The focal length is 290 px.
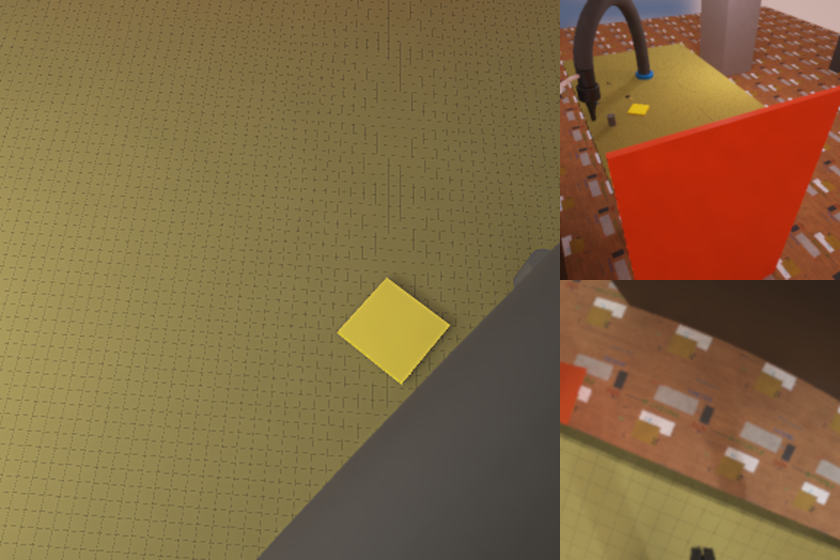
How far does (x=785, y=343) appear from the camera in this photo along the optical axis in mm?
762

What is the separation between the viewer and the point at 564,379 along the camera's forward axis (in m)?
0.904

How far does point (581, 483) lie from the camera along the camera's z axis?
17.2 cm

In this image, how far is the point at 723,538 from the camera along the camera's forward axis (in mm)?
176

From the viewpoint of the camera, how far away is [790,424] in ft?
3.606

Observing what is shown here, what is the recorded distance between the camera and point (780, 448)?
3.626 ft

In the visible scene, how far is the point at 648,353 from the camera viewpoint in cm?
107.2

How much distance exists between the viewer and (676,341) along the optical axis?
1.071 m

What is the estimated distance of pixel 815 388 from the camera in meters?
1.091

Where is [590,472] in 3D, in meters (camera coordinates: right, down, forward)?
(-0.069, 0.032, 0.171)
